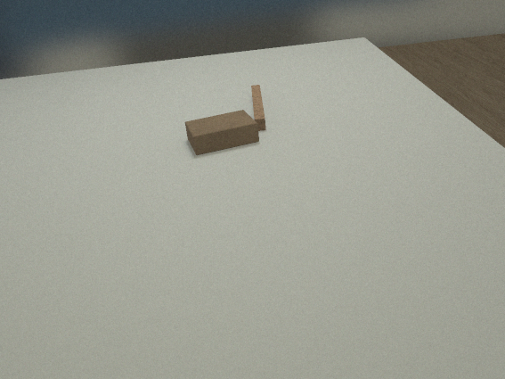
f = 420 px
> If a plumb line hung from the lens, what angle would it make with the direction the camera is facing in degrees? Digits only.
60
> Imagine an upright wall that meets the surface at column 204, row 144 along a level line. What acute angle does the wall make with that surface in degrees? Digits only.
0
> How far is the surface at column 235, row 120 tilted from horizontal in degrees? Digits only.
0
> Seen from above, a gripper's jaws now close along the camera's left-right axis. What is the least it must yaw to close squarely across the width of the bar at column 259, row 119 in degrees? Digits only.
1
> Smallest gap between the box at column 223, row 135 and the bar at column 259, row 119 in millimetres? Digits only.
7
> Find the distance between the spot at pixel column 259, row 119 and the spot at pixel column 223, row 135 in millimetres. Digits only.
64
